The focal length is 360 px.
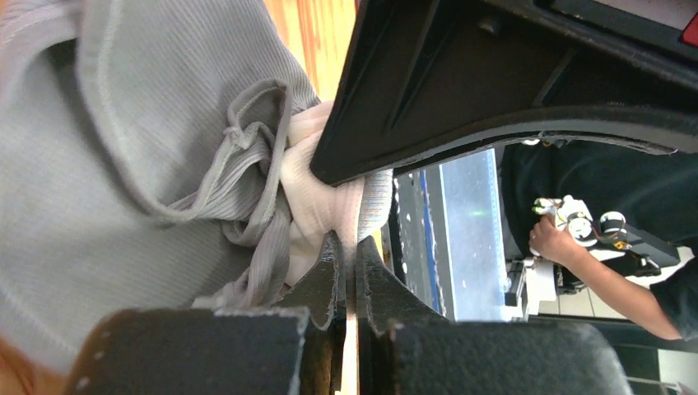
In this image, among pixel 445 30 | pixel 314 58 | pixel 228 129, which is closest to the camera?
pixel 445 30

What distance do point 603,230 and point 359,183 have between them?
83.9cm

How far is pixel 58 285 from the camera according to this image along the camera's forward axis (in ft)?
0.290

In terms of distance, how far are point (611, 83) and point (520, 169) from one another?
82.4 centimetres

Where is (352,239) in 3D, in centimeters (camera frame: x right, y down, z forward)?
(-0.1, 1.4, 13.0)

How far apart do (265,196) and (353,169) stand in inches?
1.39

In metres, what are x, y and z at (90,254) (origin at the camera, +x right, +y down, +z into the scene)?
(-0.071, 0.014, 0.094)

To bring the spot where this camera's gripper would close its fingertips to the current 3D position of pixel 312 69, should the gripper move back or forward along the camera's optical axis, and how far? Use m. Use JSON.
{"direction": "forward", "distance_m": 0.047}

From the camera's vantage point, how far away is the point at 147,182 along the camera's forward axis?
0.106 meters

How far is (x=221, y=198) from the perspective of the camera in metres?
0.125

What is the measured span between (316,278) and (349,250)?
28mm

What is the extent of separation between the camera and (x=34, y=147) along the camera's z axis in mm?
86

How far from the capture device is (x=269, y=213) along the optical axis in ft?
0.453

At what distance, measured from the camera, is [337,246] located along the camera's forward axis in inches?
4.97

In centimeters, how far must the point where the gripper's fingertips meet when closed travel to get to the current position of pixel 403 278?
15.9

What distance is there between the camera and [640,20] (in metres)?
0.078

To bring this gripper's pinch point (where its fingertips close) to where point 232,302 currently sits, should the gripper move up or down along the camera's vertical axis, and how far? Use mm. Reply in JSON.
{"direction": "down", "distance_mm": 19}

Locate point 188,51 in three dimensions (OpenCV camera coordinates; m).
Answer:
(-0.056, -0.050, 0.119)

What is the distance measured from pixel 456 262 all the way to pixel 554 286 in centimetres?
69.8

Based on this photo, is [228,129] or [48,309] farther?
[228,129]

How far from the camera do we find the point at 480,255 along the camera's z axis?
55.4cm

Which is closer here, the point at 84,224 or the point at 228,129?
the point at 84,224

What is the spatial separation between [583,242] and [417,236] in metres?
0.674

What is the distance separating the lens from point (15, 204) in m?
0.082

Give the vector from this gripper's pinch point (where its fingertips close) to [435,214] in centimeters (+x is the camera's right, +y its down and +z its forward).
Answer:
(8.2, -0.4, 21.2)

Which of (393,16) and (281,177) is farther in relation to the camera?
(281,177)

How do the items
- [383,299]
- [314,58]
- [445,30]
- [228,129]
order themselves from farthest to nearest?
[314,58] > [228,129] > [445,30] > [383,299]
